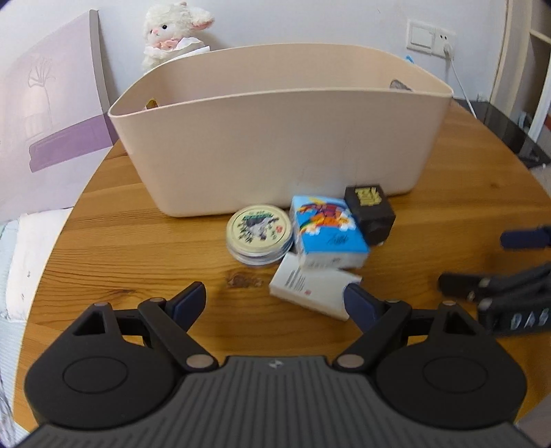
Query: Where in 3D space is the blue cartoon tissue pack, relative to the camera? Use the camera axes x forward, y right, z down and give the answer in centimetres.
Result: 17.4, 3.5, 0.8
